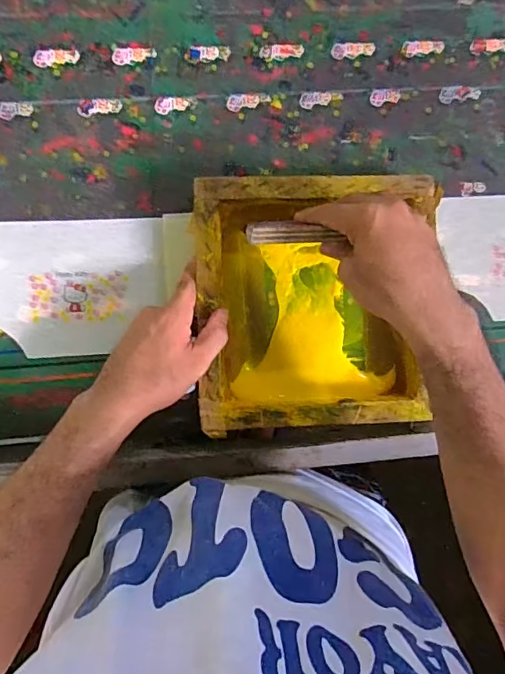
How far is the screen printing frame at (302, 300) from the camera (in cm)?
52.5
